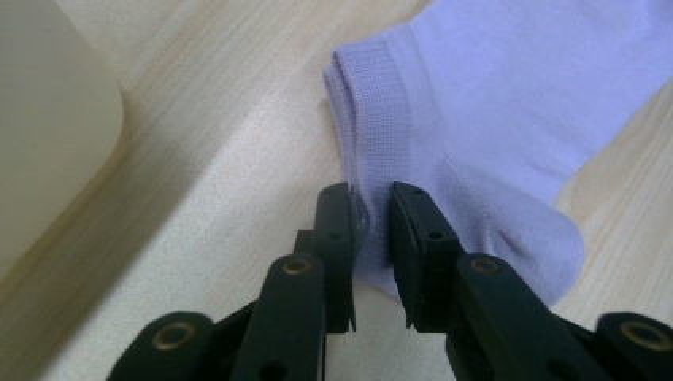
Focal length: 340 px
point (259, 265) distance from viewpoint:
106 mm
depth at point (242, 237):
106 mm
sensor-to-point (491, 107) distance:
113 mm
